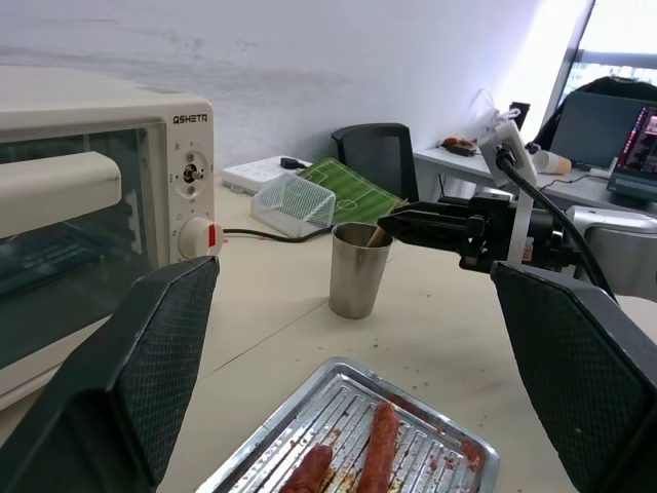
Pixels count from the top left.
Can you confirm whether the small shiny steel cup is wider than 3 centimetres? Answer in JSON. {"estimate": true}
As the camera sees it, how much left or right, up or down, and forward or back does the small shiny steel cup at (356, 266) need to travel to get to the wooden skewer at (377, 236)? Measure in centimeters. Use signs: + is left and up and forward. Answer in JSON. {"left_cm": -2.1, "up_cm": 2.9, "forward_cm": 1.0}
